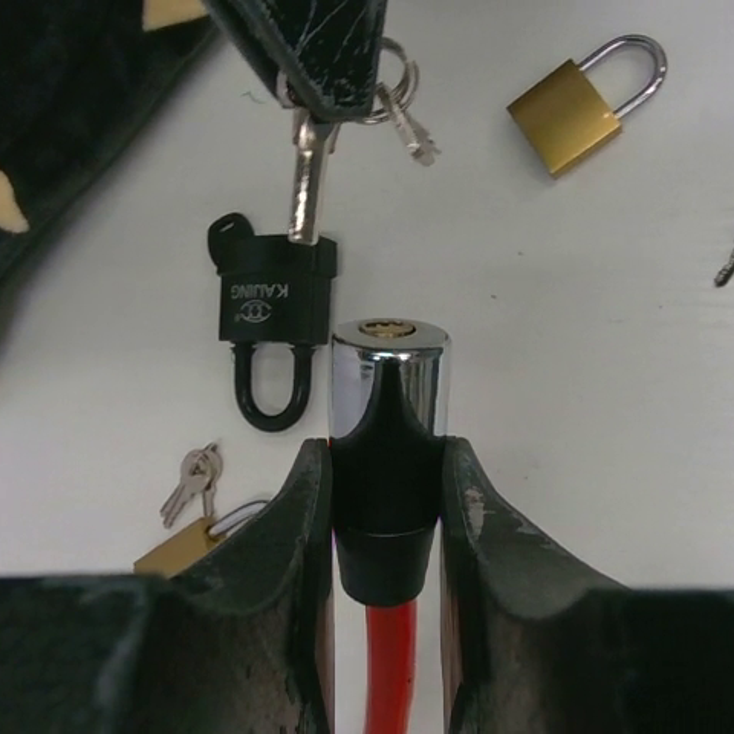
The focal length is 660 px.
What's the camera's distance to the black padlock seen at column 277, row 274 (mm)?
Around 291 mm.
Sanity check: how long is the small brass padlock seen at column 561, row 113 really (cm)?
Around 5.9 cm.
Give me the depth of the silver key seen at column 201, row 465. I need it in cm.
Around 33.0 cm.
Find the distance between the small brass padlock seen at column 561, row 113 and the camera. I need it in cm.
Around 25.8 cm.
